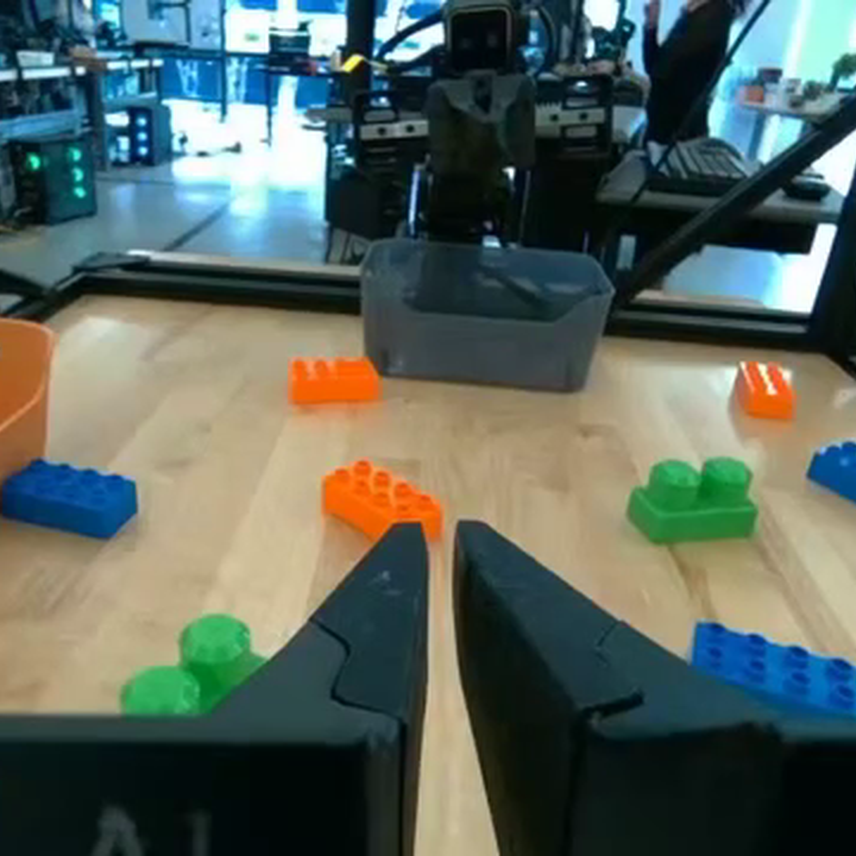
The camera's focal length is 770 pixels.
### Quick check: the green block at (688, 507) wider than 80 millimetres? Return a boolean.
False

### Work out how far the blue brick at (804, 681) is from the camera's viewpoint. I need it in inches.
12.1 inches.

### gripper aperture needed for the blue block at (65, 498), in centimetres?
3.3 centimetres.

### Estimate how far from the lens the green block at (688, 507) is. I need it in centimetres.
42.1 centimetres.

